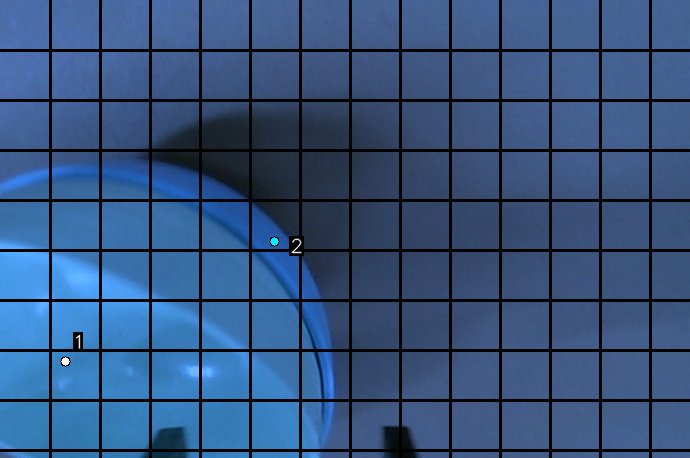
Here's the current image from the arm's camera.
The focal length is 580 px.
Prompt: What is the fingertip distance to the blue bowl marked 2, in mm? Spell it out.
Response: sixty-one millimetres

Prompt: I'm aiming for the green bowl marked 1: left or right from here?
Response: left

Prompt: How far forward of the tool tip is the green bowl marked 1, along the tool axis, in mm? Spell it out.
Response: fifty-nine millimetres

